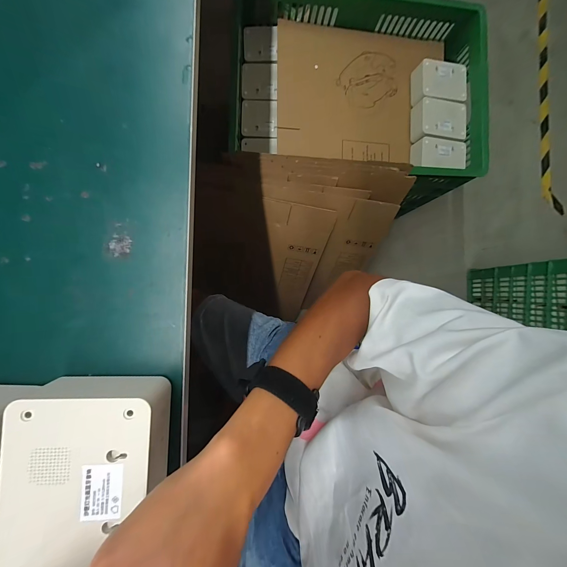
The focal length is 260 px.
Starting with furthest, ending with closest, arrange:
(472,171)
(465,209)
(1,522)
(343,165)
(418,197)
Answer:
(465,209) > (418,197) > (472,171) > (343,165) > (1,522)

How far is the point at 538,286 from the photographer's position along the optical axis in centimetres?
80.6

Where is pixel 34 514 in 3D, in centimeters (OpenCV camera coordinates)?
(-18.3, 17.0, 19.4)

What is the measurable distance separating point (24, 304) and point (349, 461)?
36.0 cm

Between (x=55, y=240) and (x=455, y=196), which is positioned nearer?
(x=55, y=240)

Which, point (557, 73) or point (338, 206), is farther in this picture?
point (557, 73)

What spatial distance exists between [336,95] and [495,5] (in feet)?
3.218

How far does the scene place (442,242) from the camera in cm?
106.4

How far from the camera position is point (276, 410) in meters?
0.201

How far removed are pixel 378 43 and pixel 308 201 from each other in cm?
51.8

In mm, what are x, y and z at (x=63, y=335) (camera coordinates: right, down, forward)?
(-208, 49, 248)

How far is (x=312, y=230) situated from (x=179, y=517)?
2.046 feet

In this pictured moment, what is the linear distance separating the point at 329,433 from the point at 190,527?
20.0cm

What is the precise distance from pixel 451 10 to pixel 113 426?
1.107 m

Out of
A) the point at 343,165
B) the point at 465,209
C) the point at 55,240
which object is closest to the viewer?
the point at 55,240

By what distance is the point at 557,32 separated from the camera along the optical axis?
110.0 cm

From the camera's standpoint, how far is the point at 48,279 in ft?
0.818

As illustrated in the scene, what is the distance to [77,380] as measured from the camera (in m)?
0.237

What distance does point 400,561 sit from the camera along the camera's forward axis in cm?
18.3

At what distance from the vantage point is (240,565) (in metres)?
0.456

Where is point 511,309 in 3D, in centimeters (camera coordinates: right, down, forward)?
(76.4, 8.6, 88.1)

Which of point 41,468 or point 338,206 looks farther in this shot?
point 338,206

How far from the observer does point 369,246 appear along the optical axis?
29.58 inches
